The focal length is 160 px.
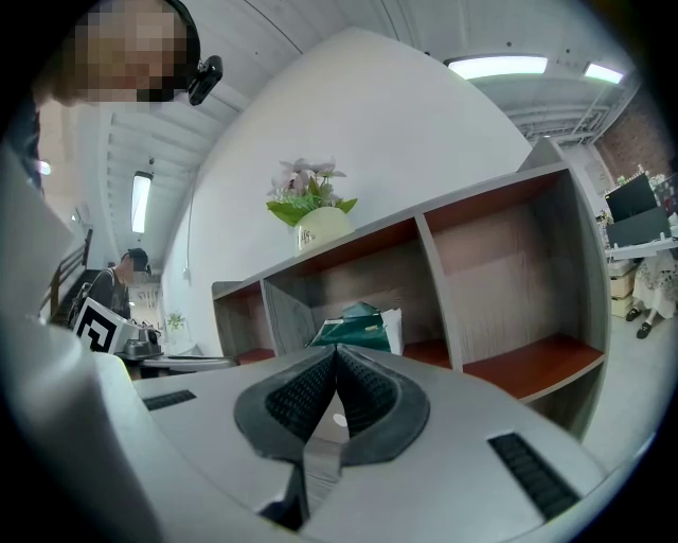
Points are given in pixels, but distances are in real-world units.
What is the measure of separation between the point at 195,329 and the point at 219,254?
0.823 meters

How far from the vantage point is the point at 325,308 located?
1.291 ft

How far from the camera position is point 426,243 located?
0.175 m

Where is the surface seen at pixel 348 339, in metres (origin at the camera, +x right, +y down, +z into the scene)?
(0.014, 0.111, 0.236)

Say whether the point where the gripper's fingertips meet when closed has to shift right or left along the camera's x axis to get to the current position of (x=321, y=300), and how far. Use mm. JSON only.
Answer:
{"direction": "left", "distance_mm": 38}

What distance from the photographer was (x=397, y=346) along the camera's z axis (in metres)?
0.217

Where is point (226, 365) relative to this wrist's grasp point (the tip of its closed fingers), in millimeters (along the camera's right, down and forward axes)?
(-137, 71, 54)

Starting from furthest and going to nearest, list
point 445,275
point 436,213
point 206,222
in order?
point 206,222 → point 445,275 → point 436,213

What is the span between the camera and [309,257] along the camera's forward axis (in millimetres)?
258

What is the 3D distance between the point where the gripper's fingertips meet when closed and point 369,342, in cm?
14.2

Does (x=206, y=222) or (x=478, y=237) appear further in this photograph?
(x=206, y=222)

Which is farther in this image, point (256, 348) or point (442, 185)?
point (256, 348)

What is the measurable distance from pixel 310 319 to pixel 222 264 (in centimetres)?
59.4

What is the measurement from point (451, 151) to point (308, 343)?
1.798ft

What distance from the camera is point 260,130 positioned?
635mm

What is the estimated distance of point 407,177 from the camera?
30.4 cm

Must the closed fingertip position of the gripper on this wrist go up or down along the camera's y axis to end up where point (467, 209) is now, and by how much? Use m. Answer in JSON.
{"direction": "up", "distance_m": 0.137}

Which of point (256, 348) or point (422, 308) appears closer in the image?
point (422, 308)

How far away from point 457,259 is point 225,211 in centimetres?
98.4

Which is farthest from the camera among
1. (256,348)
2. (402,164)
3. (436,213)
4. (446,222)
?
(256,348)

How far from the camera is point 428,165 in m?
0.282

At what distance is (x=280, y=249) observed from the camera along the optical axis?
0.477 metres

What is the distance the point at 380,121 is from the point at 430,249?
1.321 feet

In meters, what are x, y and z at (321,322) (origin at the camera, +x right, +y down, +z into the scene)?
(-0.046, 0.141, 0.398)

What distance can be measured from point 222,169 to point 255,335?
1.062m

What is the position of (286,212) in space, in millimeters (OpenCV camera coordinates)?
(-99, -104, 286)

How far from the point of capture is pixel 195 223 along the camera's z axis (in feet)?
3.424
